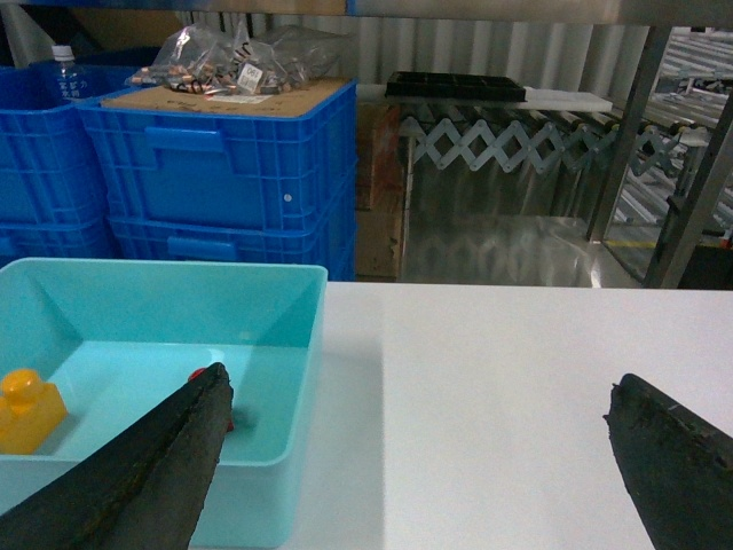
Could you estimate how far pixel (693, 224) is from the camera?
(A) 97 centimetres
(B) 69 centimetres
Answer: (A)
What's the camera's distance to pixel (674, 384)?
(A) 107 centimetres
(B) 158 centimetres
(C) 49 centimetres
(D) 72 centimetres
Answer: (C)
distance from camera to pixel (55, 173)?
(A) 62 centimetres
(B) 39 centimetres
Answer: (A)
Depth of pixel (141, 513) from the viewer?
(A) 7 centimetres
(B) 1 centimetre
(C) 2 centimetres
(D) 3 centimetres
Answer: (A)
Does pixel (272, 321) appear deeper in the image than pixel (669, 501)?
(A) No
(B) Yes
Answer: (B)
